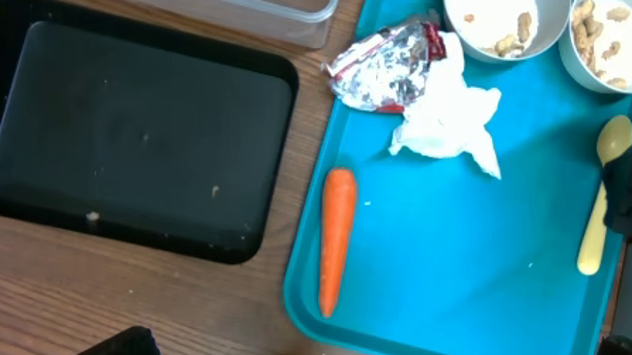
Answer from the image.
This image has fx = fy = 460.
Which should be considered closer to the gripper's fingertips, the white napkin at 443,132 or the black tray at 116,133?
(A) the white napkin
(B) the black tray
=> (A) the white napkin
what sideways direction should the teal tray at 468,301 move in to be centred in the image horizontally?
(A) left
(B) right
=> (A) left
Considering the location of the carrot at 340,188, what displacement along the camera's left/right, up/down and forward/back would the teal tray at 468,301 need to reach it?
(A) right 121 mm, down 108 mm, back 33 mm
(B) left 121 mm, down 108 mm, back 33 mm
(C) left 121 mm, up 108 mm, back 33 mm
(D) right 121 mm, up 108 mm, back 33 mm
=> (C) left 121 mm, up 108 mm, back 33 mm
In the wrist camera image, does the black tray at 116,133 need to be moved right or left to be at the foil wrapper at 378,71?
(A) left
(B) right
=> (B) right
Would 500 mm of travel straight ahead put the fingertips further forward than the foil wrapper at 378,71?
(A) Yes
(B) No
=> (A) Yes
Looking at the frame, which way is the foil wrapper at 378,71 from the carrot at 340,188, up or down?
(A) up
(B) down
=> (A) up
